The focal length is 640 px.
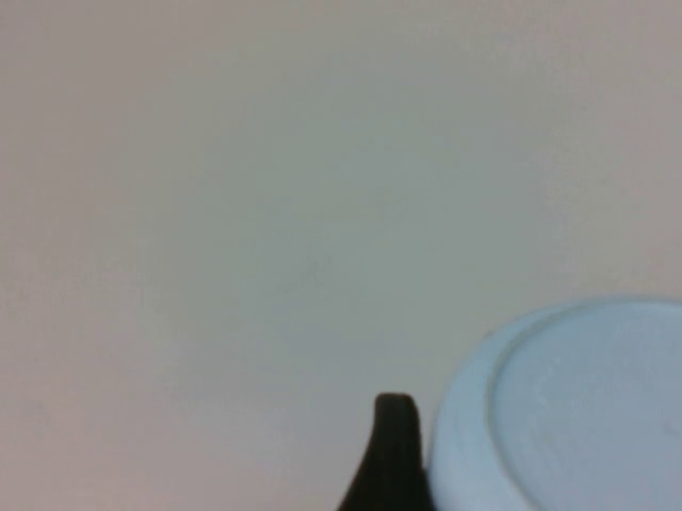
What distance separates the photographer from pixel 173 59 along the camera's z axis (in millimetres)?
324

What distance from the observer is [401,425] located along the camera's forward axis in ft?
0.330

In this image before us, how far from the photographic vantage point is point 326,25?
1.071 feet

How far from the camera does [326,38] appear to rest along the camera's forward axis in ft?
1.065

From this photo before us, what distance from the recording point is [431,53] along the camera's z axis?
32.0cm

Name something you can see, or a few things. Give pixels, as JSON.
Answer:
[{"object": "cup", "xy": [597, 394]}]

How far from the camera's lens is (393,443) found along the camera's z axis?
9.5 cm

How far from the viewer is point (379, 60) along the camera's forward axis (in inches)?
12.60
